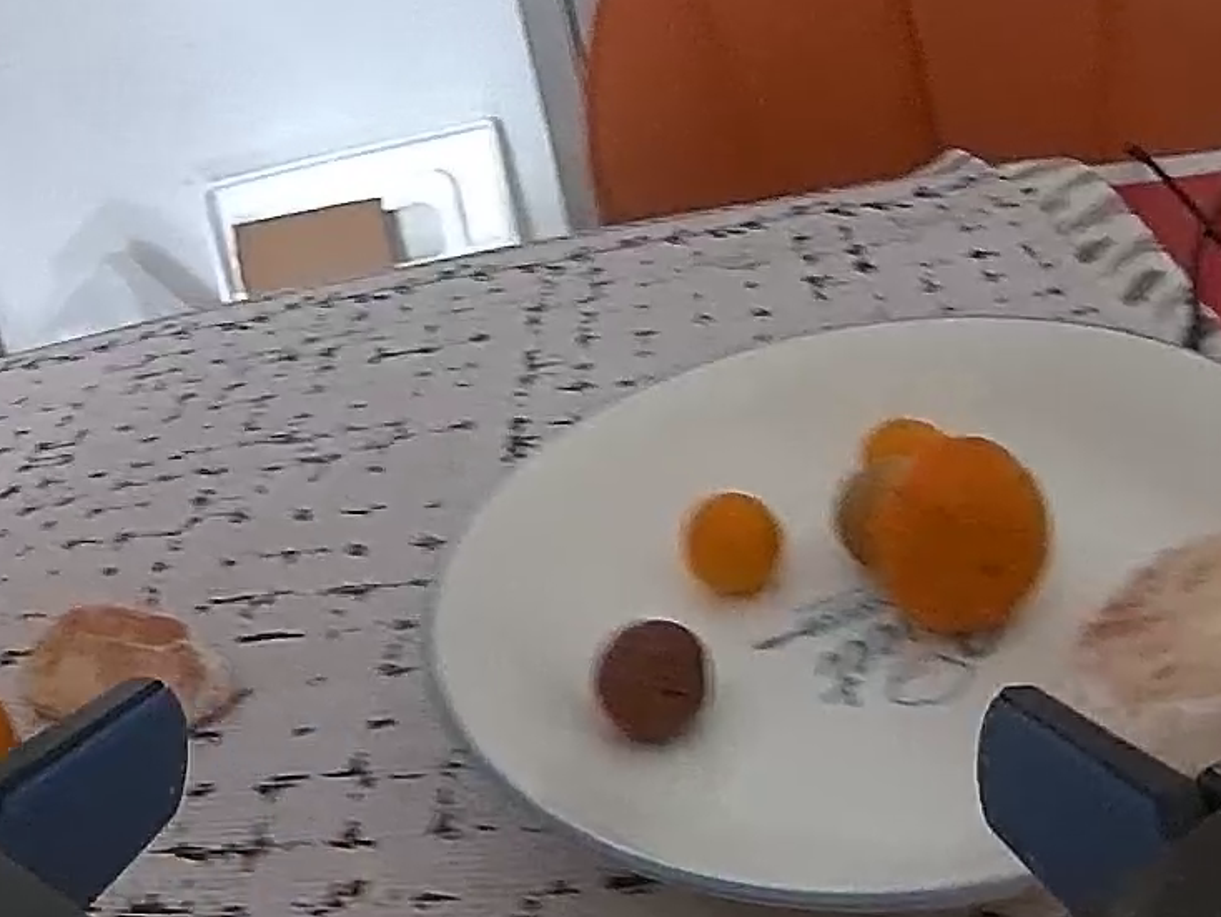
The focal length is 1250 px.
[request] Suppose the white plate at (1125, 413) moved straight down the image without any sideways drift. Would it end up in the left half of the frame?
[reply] No
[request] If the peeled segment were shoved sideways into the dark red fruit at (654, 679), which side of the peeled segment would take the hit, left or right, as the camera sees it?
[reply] Left
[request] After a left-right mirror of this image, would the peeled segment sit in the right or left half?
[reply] Left
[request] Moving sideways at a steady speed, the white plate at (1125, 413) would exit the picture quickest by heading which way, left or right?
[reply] Right
